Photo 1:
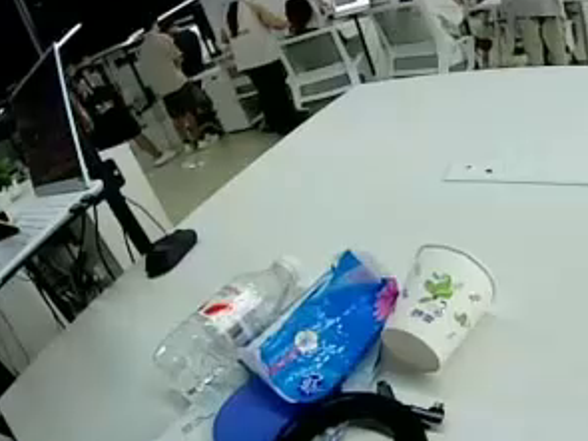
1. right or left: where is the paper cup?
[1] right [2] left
1
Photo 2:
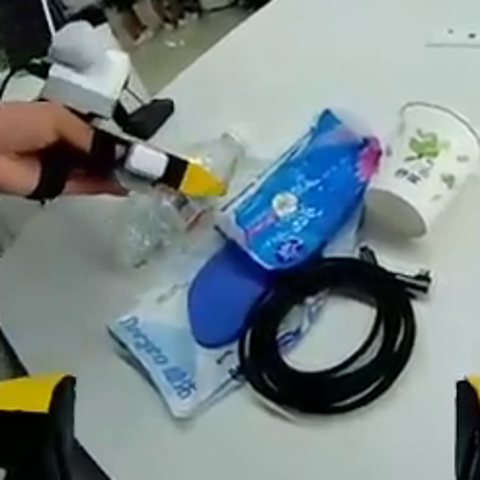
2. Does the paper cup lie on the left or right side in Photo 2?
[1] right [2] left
1
